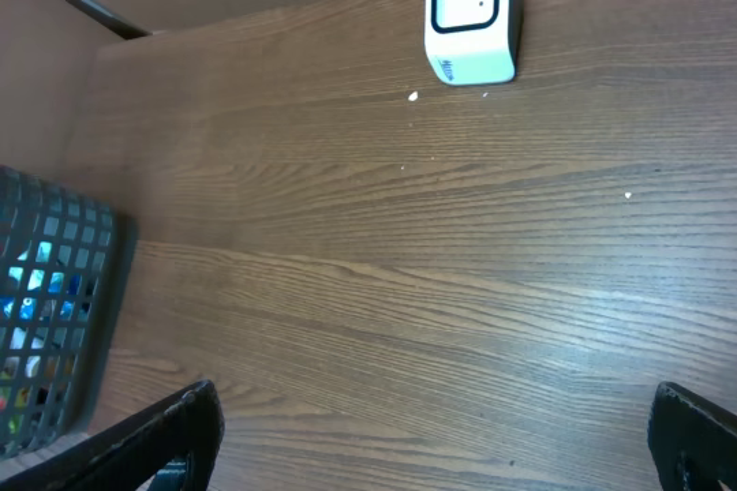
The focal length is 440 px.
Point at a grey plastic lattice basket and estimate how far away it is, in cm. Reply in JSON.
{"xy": [64, 236], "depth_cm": 59.2}
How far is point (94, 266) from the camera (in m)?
0.628
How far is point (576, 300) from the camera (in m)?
0.399
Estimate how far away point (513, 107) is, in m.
0.468
